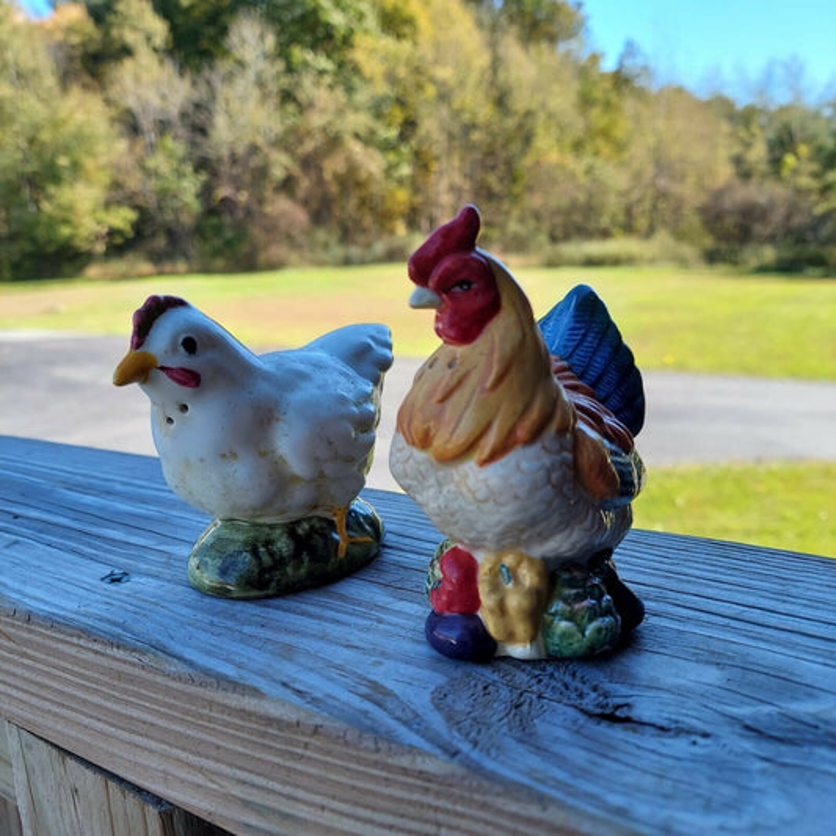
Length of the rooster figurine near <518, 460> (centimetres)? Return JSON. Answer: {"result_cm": 9.9}
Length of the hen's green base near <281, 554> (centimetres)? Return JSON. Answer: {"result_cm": 4.9}
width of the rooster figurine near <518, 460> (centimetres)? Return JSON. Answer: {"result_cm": 5.1}
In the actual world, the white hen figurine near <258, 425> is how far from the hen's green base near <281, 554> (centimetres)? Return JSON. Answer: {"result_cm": 3.3}
